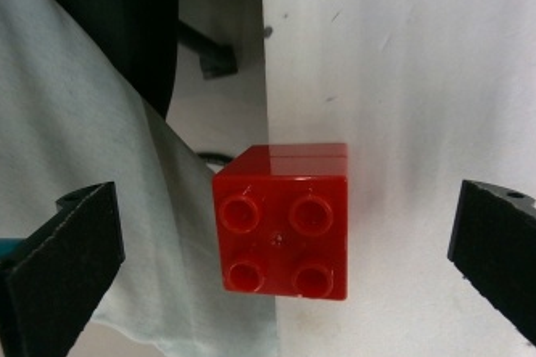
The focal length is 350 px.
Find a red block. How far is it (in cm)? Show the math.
Position in the image: (279, 188)
Edge pixels: (216, 221), (346, 221)
Span in pixels = 346 - 216 = 130 px
Actual span ≈ 3.0 cm
Distance = focal length * actual span / span in pixels = 350 * 3.0 / 130 = 8.1 cm
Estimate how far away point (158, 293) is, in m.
0.233
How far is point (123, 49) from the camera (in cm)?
24.3
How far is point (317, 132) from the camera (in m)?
0.110
